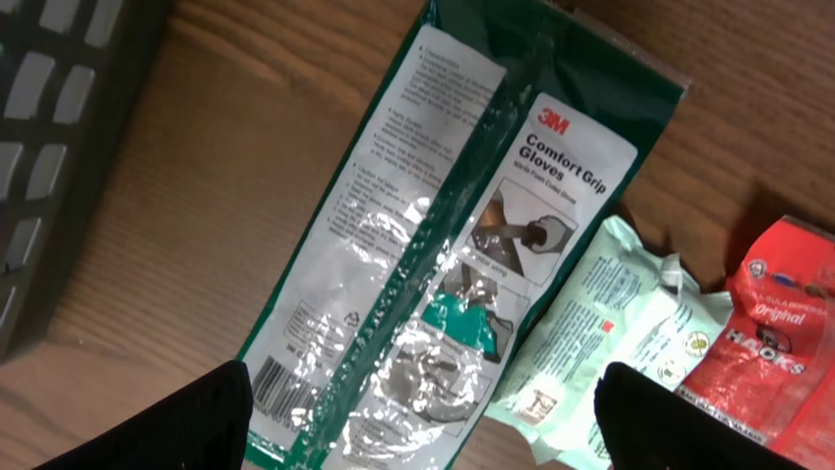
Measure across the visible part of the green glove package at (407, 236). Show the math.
True span: about 12.8 cm
Endpoints: (329, 187), (535, 316)
Span in pixels = sqrt((535 - 329)^2 + (316 - 187)^2) = 243 px
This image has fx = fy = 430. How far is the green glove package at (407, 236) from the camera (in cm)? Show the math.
Depth = focal length * true span / span in pixels = 430 * 12.8 / 243 = 22.7 cm
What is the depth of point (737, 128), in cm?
22.2
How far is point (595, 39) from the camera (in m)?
0.22
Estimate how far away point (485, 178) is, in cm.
21.2
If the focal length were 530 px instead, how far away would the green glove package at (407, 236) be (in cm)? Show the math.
Depth = focal length * true span / span in pixels = 530 * 12.8 / 243 = 27.9 cm
